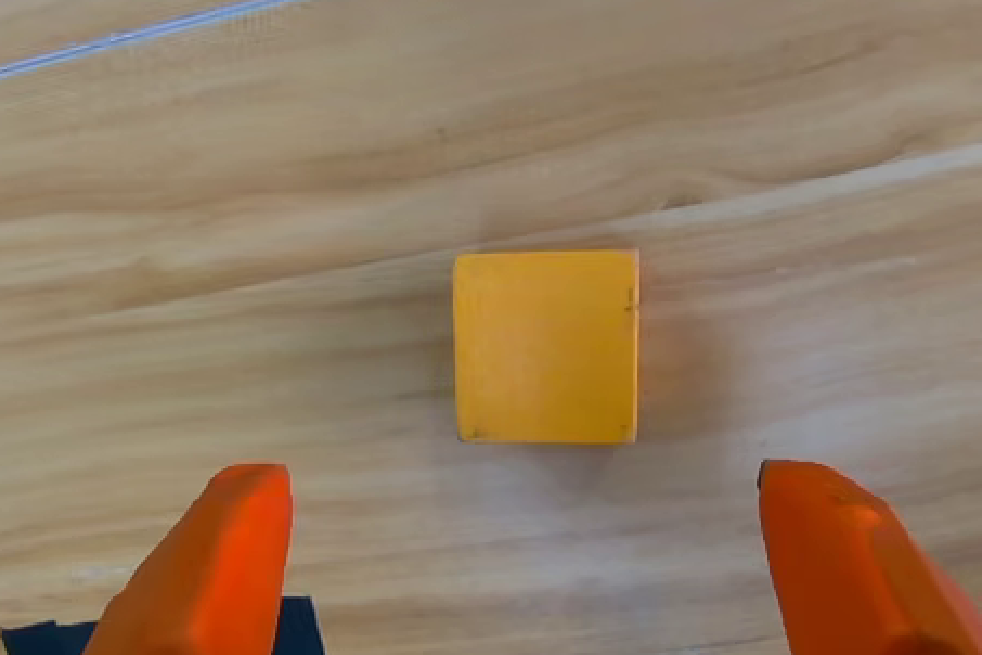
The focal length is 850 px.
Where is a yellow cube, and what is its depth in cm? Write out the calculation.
Pixel: (547, 317)
Edges: (546, 252), (546, 441)
Apparent size = 441 - 252 = 189 px
True size ≈ 3.9 cm
Depth = focal length × true size / apparent size = 850 × 3.9 / 189 = 17.5 cm
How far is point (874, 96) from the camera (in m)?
0.192
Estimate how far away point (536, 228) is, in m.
0.210
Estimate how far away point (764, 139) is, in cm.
19.8
